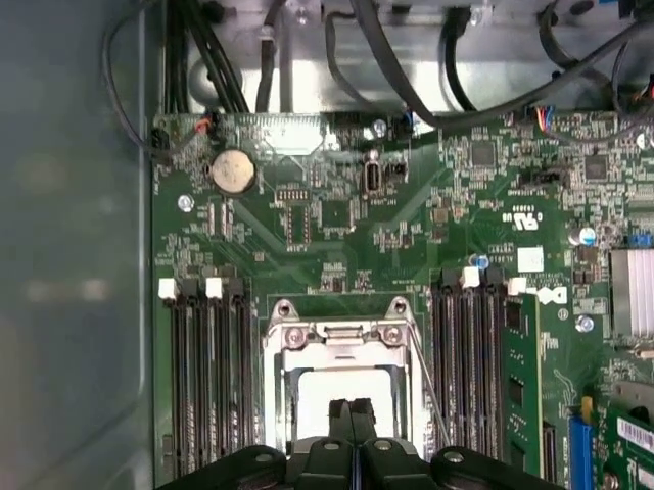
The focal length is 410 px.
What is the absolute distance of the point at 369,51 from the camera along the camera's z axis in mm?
216

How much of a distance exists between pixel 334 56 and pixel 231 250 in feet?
0.384

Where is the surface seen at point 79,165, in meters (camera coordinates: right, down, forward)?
(-0.086, -0.030, 0.141)

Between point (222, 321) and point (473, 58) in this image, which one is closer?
point (222, 321)

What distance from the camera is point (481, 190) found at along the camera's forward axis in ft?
0.663

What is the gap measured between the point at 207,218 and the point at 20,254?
0.092 m

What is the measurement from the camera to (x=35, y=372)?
115 mm

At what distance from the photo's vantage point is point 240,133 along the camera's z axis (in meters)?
0.199

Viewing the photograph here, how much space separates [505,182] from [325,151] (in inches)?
3.60

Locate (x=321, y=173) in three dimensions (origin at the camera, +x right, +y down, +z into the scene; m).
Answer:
(-0.002, -0.038, 0.199)

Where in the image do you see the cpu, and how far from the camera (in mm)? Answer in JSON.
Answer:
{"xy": [343, 387], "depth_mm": 188}

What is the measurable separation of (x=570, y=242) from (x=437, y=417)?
0.110 metres

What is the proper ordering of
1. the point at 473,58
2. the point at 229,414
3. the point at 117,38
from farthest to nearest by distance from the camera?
the point at 473,58 > the point at 229,414 > the point at 117,38

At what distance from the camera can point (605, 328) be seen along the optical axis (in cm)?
20.2

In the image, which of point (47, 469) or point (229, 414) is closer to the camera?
point (47, 469)

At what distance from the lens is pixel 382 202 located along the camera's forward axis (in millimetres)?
200

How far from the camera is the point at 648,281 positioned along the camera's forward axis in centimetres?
19.0

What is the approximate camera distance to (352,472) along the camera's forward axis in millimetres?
100
